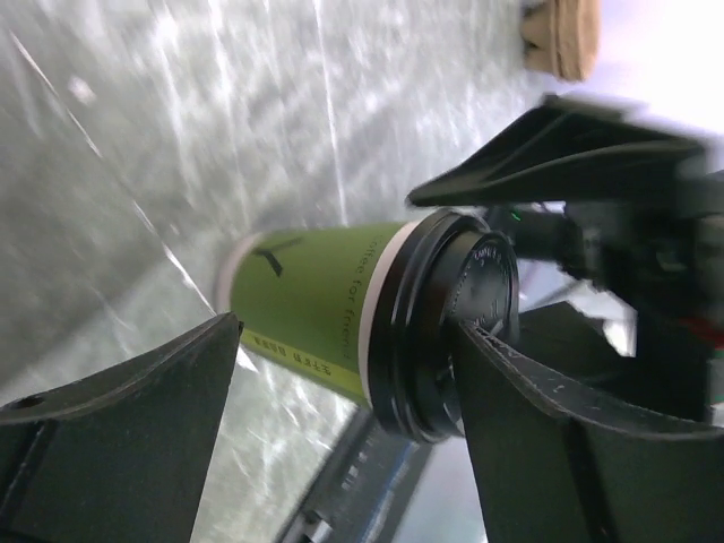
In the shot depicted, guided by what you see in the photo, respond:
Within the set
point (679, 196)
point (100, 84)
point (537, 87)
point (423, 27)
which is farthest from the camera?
point (537, 87)

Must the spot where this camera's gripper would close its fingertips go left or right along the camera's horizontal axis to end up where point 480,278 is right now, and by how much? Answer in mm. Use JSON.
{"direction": "right", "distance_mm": 49}

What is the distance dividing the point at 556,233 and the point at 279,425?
1.242 ft

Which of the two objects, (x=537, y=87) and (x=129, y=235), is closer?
(x=129, y=235)

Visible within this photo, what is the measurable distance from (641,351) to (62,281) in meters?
0.246

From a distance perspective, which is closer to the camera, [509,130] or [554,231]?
[509,130]

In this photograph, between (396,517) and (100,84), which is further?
(396,517)

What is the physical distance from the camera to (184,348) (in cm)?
10.9

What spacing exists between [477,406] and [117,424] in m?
0.085

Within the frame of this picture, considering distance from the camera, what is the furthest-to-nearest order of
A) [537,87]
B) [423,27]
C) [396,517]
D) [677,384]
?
[537,87], [396,517], [423,27], [677,384]

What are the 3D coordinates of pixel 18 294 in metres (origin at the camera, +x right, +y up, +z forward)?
(-0.117, -0.007, 0.149)

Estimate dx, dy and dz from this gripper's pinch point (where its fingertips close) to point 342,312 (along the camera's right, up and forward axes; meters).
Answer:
(-0.001, 0.004, 0.009)

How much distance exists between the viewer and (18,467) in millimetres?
56

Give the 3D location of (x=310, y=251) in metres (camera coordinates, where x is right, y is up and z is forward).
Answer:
(-0.021, 0.009, 0.185)

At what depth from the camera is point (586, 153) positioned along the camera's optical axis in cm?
15.3

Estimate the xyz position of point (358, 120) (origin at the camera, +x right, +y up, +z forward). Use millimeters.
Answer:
(-2, 101, 291)

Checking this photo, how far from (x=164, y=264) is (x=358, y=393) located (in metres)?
0.102

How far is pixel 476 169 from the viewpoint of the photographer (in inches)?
7.77

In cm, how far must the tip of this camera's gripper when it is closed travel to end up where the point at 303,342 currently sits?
3.1

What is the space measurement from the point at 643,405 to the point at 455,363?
0.339 ft

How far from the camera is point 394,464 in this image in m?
0.386

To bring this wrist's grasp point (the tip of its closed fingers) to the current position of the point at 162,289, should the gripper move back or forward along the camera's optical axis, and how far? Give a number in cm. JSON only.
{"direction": "forward", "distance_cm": 4.3}

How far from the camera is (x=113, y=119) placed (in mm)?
168

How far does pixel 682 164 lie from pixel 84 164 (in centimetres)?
20.1

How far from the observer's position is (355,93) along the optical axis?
0.937ft

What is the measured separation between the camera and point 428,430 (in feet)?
0.497

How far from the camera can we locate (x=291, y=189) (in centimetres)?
24.9
